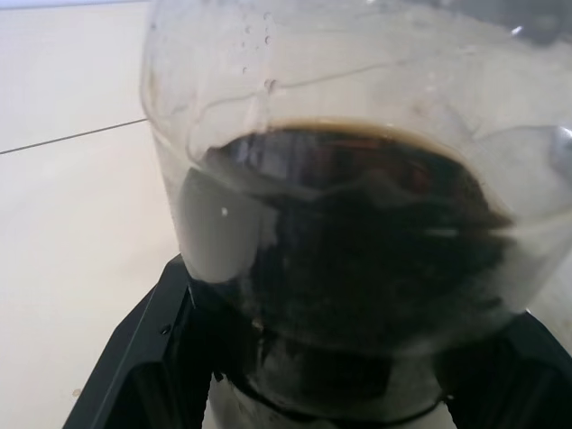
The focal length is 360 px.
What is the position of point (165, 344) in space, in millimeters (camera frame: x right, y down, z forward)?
(-21, 22, 60)

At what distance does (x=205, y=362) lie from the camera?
7.1 centimetres

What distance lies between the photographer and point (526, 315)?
0.073 m

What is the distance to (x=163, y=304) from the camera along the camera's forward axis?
6.7 cm

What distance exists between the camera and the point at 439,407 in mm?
72

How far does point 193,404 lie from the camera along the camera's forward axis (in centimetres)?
6.7

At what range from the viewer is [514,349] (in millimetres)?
65

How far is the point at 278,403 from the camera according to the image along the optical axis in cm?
6.5

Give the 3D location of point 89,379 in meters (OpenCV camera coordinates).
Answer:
(-0.032, 0.027, 0.057)

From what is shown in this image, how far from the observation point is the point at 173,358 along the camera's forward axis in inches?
2.41

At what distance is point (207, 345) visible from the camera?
0.071 m
